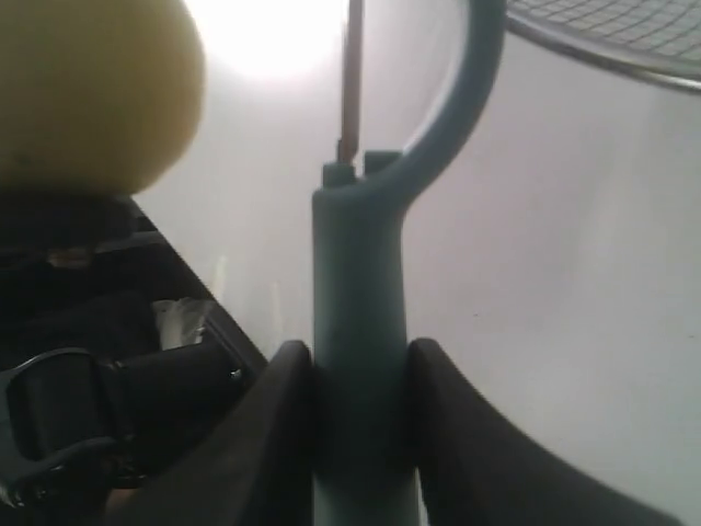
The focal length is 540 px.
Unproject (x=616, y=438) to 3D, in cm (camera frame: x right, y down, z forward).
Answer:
(10.2, 7.6, 20.8)

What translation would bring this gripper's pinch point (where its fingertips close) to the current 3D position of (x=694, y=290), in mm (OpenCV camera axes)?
(117, -15, 63)

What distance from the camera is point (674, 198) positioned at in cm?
18.6

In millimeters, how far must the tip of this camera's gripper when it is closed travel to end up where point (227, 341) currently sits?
366

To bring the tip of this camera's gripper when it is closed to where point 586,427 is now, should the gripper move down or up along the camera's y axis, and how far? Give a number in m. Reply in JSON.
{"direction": "down", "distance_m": 0.043}

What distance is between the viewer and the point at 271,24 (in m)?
0.398

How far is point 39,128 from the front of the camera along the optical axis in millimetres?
83

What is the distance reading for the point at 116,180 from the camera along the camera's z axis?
0.314ft

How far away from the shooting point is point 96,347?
96.5cm

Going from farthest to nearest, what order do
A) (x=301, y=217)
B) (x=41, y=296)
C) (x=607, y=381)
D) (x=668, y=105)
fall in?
(x=41, y=296)
(x=301, y=217)
(x=607, y=381)
(x=668, y=105)

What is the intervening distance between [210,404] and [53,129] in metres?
0.397

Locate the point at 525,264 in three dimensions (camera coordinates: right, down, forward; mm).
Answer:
(77, 11, 236)

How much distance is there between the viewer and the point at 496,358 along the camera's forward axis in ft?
0.827

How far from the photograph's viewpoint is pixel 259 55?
415 millimetres

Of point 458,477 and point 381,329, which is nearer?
point 458,477

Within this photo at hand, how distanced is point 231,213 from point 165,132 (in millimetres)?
389

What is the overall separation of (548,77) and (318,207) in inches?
6.16

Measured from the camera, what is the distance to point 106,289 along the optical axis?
3.545ft

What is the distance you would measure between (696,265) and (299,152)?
0.258 m

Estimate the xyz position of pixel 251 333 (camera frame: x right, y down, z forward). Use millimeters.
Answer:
(-83, 80, 463)

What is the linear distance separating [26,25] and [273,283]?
1.160 feet

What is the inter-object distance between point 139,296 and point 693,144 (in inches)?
41.04

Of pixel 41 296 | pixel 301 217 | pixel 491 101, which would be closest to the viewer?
pixel 491 101

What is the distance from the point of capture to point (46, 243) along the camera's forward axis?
9.4 cm

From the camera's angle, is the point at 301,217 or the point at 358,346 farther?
the point at 301,217

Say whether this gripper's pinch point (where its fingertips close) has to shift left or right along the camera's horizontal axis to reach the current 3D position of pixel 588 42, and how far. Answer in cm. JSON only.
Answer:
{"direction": "right", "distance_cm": 6.1}

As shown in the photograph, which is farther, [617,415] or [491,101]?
[491,101]
